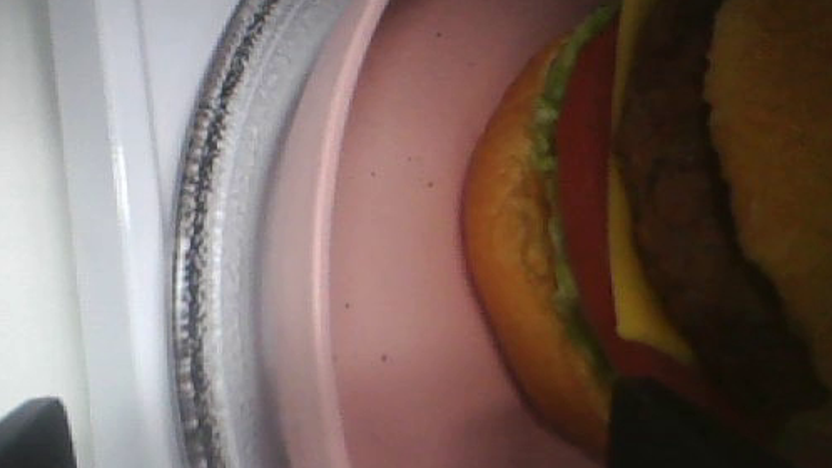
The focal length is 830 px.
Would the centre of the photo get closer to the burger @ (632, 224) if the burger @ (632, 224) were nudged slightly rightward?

no

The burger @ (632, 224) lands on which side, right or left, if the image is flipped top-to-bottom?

right

